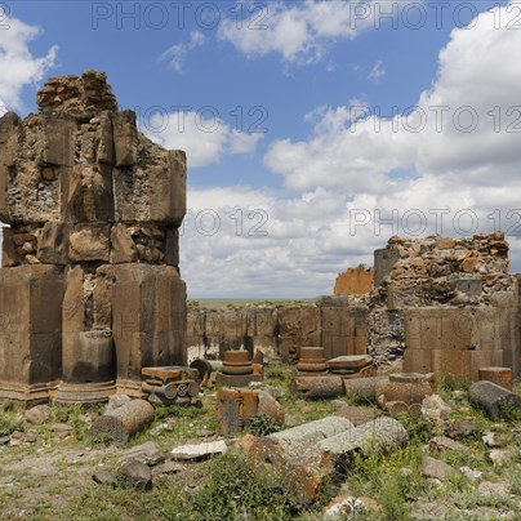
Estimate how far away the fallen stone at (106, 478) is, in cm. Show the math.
Opposite edges: (91, 475), (116, 479)
Physical size ~ 25.3 cm
Size in pixels = sqrt((116 - 91)**2 + (479 - 475)**2) = 25 px
Focal length ~ 570 px
Distance = focal length * physical size / size in pixels = 570 * 25.3 / 25 = 576.8 cm
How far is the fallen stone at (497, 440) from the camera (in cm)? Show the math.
Opposite edges: (481, 437), (508, 442)
Physical size ~ 32.5 cm
Size in pixels = sqrt((508 - 481)**2 + (442 - 437)**2) = 27 px
Distance = focal length * physical size / size in pixels = 570 * 32.5 / 27 = 686.1 cm
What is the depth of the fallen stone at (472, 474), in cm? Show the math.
Opposite edges: (459, 469), (482, 477)
Physical size ~ 24.5 cm
Size in pixels = sqrt((482 - 459)**2 + (477 - 469)**2) = 24 px
Distance = focal length * physical size / size in pixels = 570 * 24.5 / 24 = 581.9 cm
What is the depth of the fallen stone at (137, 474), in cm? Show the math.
Opposite edges: (116, 475), (152, 475)
Physical size ~ 35.8 cm
Size in pixels = 152 - 116 = 36 px
Distance = focal length * physical size / size in pixels = 570 * 35.8 / 36 = 566.8 cm
